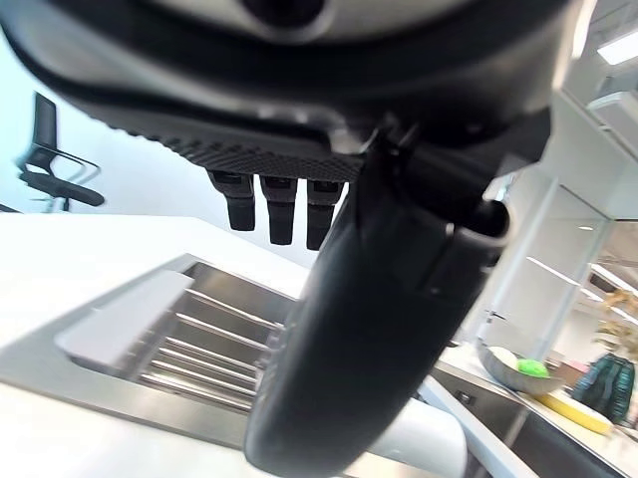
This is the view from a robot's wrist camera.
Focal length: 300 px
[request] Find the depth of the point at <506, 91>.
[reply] Relative to the camera, the point at <506, 91> sits at a depth of 52 millimeters.
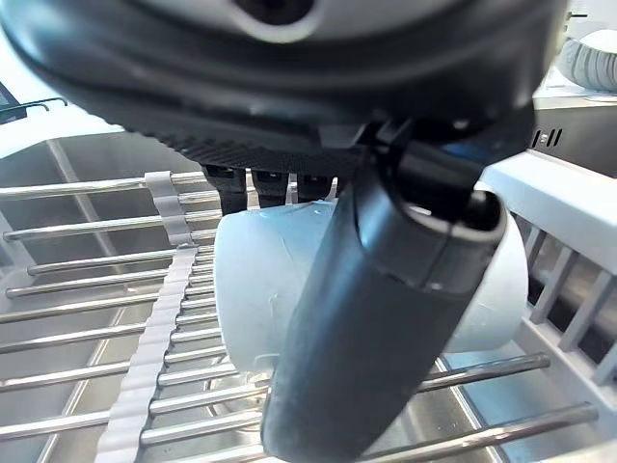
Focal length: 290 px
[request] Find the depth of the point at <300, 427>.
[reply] Relative to the camera, the point at <300, 427> sits at a depth of 75 millimeters.
